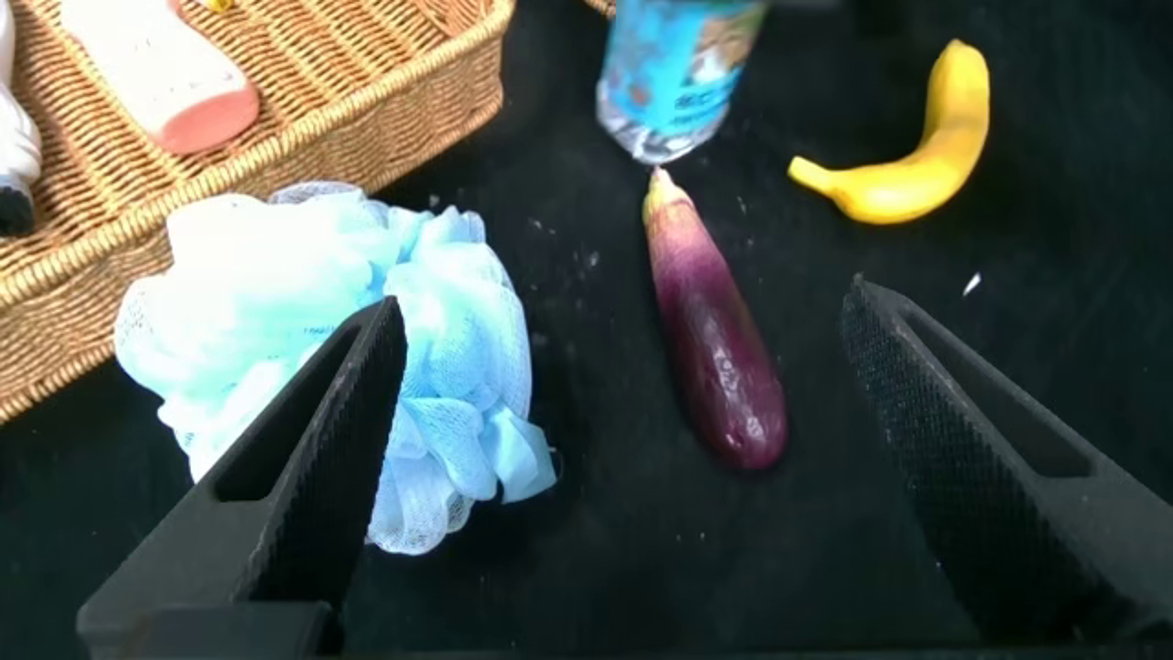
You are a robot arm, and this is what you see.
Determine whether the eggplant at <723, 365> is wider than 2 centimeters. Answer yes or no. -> yes
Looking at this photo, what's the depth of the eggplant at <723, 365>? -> 26.9 centimeters
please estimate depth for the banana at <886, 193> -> 33.9 centimeters
